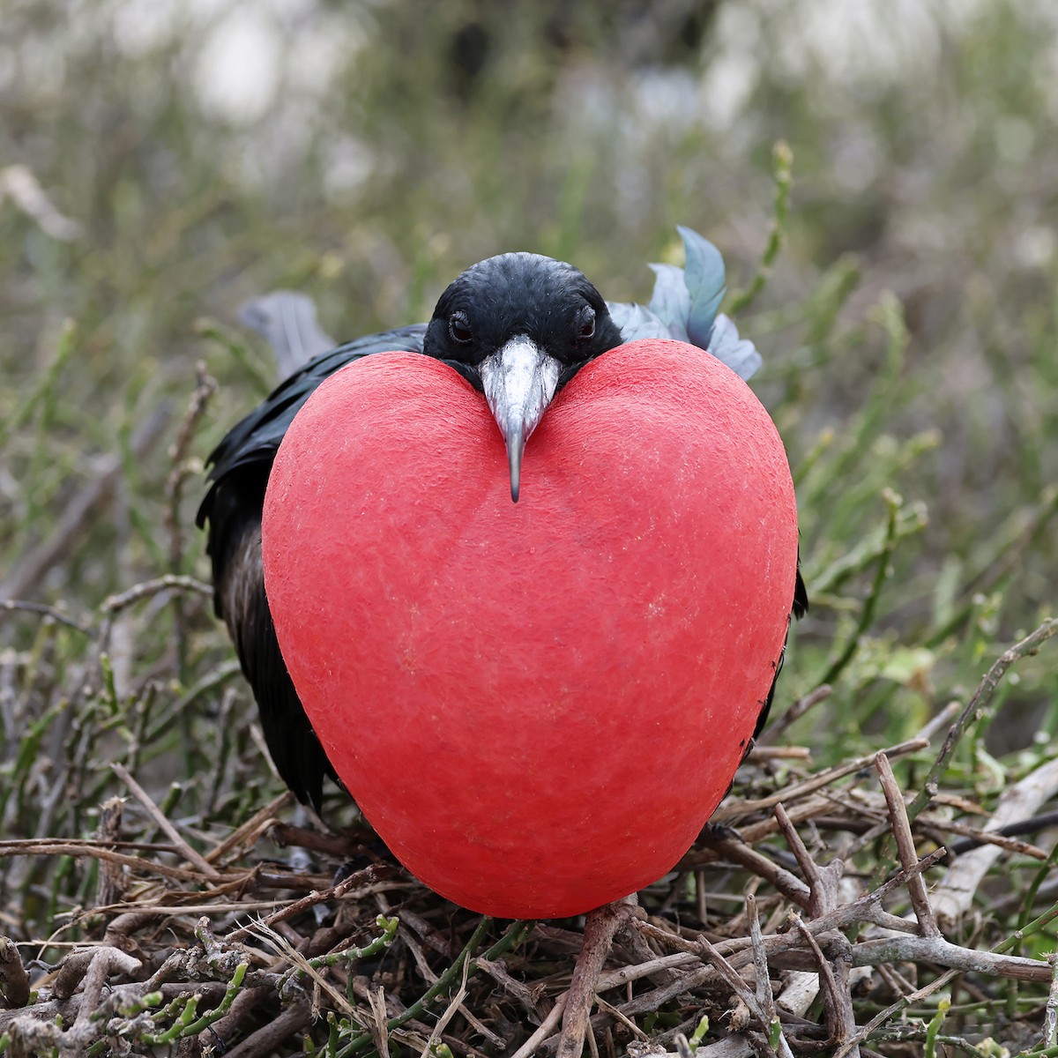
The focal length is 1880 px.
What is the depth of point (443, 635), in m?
0.624
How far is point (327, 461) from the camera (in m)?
0.654
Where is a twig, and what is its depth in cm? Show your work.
Location: (814, 783)
Opposite edges: (712, 819), (926, 741)
Size in the image = sqrt((926 - 712)^2 + (819 - 741)^2) = 228 px
Physical size: about 9.5 cm
Depth = focal length * physical size / size in the image = 1880 * 9.5 / 228 = 78.3 cm
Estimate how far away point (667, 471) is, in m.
0.638
